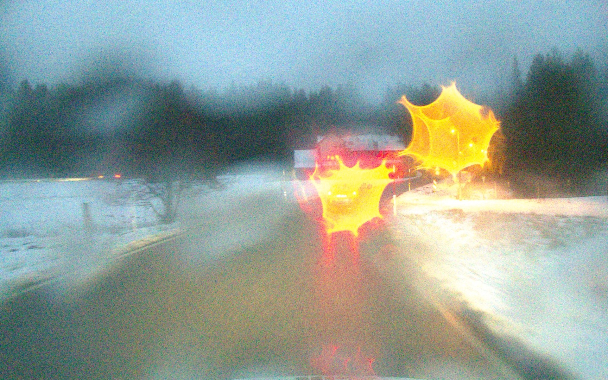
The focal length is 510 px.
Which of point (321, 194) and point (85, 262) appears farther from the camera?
point (321, 194)

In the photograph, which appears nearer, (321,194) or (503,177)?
(321,194)

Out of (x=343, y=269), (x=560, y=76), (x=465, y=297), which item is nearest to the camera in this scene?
(x=465, y=297)

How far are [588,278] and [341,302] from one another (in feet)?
13.8

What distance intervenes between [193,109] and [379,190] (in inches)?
681

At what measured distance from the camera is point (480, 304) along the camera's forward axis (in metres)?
7.02

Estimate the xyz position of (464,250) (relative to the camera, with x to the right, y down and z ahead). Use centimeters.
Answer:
(397, 156, 1309)

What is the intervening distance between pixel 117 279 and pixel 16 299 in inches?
66.9

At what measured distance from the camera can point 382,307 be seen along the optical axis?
671 centimetres

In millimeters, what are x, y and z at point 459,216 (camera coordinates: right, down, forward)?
(6248, 1170, 21316)

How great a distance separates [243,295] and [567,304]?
4626 mm

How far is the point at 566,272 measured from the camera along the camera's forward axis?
8.75 meters

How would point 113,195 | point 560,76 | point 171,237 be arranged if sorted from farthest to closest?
point 560,76, point 113,195, point 171,237

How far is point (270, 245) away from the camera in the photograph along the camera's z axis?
13.3 m

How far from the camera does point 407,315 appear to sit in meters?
6.53

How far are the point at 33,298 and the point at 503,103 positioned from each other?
71389 millimetres

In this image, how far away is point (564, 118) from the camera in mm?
72215

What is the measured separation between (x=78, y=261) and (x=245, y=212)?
664 inches

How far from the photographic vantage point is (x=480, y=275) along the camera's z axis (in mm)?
9806

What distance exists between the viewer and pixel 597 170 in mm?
71309

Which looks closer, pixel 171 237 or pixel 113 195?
pixel 171 237

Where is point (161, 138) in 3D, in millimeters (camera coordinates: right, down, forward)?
(-10680, -3358, 36986)

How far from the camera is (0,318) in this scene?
19.3 ft
